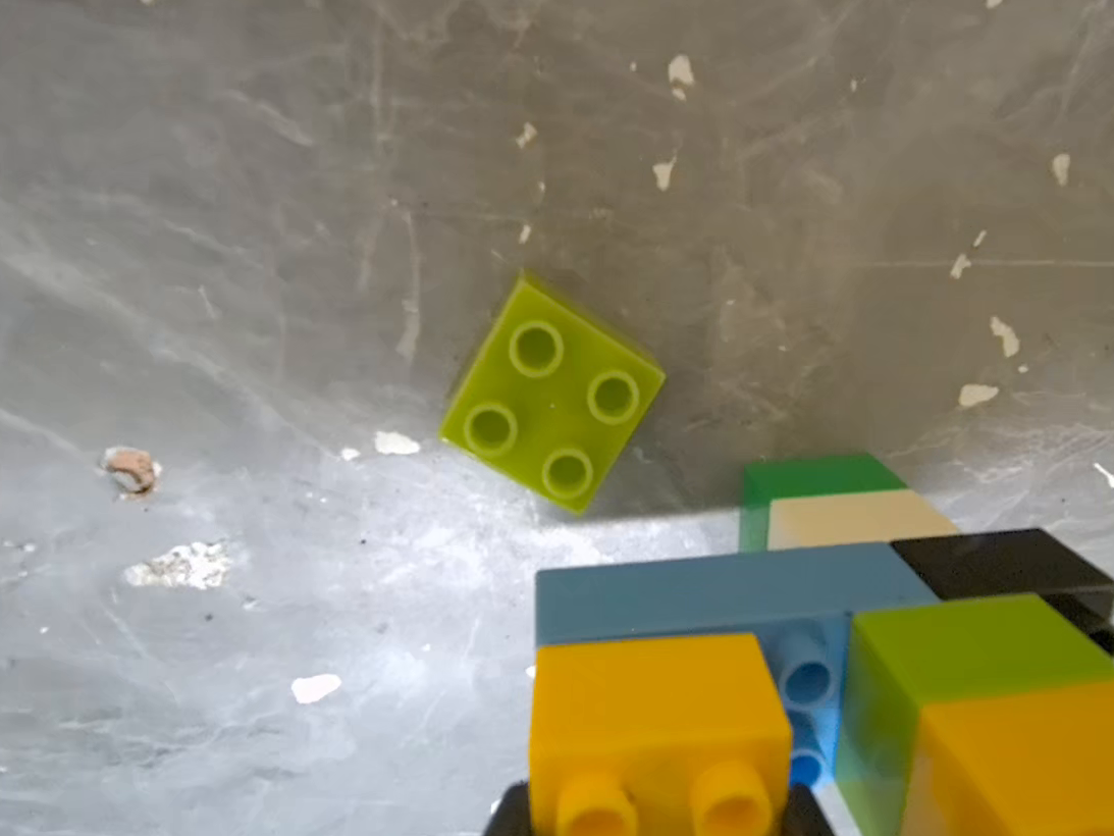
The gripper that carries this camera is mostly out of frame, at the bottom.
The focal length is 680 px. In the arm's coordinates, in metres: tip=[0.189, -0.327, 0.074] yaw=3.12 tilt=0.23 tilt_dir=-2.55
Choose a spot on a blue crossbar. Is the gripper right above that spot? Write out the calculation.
Blue crossbar: at (697, 591)
Going straight down, the gripper lands at: (643, 830)
Offset right in the picture: about 0.013 m
Offset up in the picture: about 0.023 m
Picture right, in the arm's axes = (cos(yaw), sin(yaw)) = (cos(3.12), sin(3.12)) = (-1.000, 0.022)
Picture up, in the arm's axes = (-sin(yaw), cos(yaw)) = (-0.022, -1.000)
Move = offset right * picture right + offset up * picture up = 0.013 * (-1.000, 0.022) + 0.023 * (-0.022, -1.000) = (-0.014, -0.023) m
Goal = tip + move = (0.189, -0.327) + (-0.014, -0.023) = (0.175, -0.350) m
Distance to move = sqrt((-0.014)^2 + (-0.023)^2) = 0.027 m
Lined up (within 0.02 m)? 0.027 >= 0.02, so no
